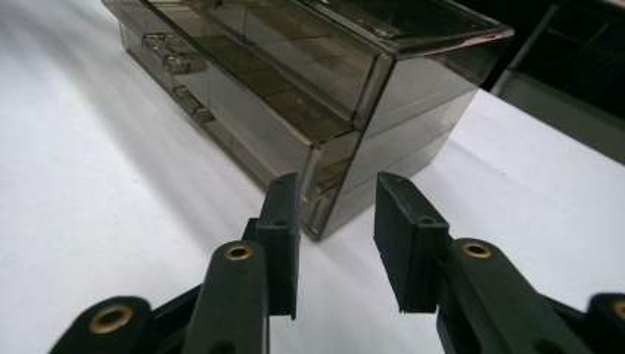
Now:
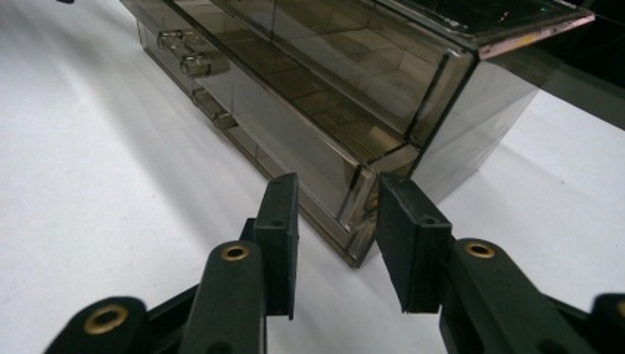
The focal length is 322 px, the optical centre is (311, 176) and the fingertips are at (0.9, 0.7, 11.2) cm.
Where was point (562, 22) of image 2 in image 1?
[483, 35]
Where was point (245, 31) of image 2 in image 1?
[221, 36]
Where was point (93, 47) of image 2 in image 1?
[76, 47]
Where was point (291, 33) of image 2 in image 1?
[261, 38]
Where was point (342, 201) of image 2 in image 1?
[300, 177]
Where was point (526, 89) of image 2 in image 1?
[464, 89]
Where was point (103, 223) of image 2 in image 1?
[91, 202]
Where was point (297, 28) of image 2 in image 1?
[267, 34]
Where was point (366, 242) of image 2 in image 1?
[324, 217]
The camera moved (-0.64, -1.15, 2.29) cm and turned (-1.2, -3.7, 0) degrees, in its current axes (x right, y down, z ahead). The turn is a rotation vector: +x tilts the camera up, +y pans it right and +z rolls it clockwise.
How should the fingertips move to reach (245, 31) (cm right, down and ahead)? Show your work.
Match in image 1: (221, 36)
Lens distortion: small
Corrected for the turn = (221, 36) rotated by (1.2, 3.7, 0) degrees = (242, 30)
Shift in x = 242 - 245 = -3 px, too small to triangulate
Depth ≈ 14.3 cm
Right of the camera = (x - centre x) × depth / focal length = (245 - 311) × 14.3 / 322 = -2.9 cm
Down from the camera = (y - centre y) × depth / focal length = (31 - 176) × 14.3 / 322 = -6.4 cm
From the fingertips = (right, down, depth) - fingertips = (-2.9, -6.4, 14.3) - (0.9, 0.7, 11.2) = (-3.8, -7.1, 3.1) cm
Is that point where the fingertips would close? no
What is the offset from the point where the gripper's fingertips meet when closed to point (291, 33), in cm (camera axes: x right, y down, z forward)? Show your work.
Match in image 1: (261, 38)
Lens distortion: small
Corrected for the turn = (261, 38) rotated by (1.2, 3.7, 0) degrees = (282, 31)
Shift in x = 282 - 291 = -9 px, too small to triangulate
Depth ≈ 12.2 cm
Right of the camera = (x - centre x) × depth / focal length = (291 - 311) × 12.2 / 322 = -0.8 cm
Down from the camera = (y - centre y) × depth / focal length = (33 - 176) × 12.2 / 322 = -5.4 cm
From the fingertips = (right, down, depth) - fingertips = (-0.8, -5.4, 12.2) - (0.9, 0.7, 11.2) = (-1.7, -6.1, 1.0) cm
Is that point where the fingertips would close? no
